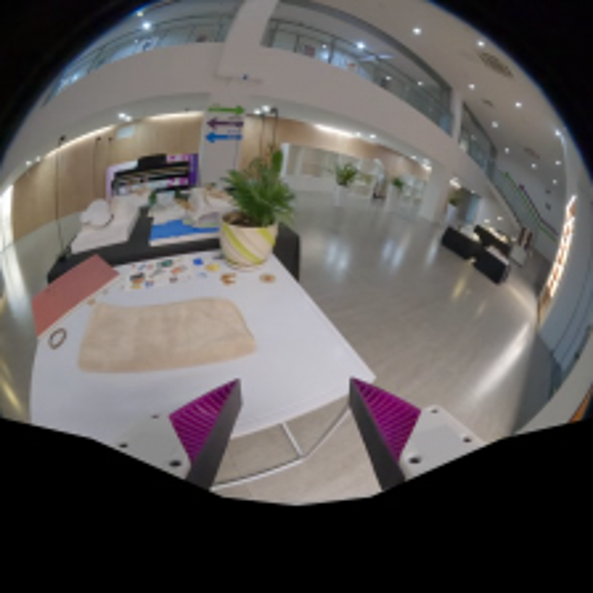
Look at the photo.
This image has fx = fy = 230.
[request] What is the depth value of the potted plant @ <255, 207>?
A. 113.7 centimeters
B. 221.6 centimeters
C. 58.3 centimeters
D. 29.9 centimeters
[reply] C
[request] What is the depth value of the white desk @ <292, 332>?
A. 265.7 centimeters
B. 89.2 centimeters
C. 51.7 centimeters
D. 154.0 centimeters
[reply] C
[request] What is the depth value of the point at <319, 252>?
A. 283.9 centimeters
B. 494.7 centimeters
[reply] A
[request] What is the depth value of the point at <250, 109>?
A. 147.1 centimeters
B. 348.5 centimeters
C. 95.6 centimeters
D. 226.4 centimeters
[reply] B
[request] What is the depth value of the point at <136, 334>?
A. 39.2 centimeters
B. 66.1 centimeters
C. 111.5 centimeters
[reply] A
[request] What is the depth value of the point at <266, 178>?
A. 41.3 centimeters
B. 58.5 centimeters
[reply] B
